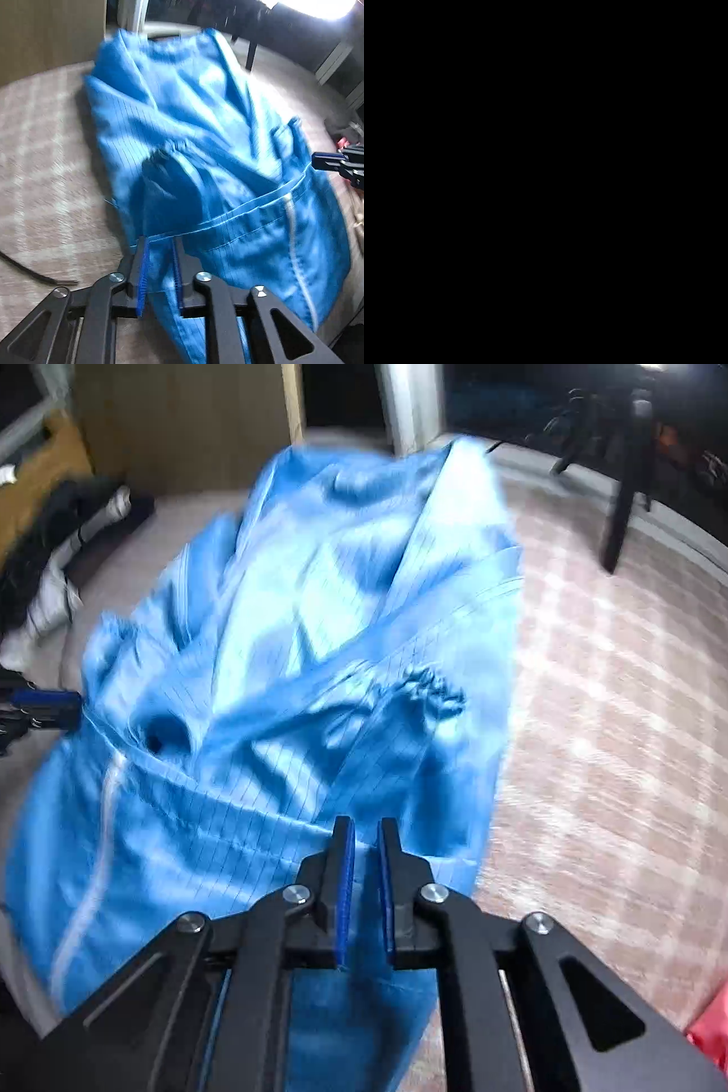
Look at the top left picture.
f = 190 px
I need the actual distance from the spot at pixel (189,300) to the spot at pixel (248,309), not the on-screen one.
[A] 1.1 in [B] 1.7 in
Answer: [A]
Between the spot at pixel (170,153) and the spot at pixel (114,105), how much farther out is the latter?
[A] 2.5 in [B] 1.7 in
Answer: [A]
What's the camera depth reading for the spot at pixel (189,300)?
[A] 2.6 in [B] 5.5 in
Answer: [A]
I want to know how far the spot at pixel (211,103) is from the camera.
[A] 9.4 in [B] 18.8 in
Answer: [A]
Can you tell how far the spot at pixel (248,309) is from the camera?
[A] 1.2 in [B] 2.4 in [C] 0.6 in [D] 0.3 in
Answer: [B]
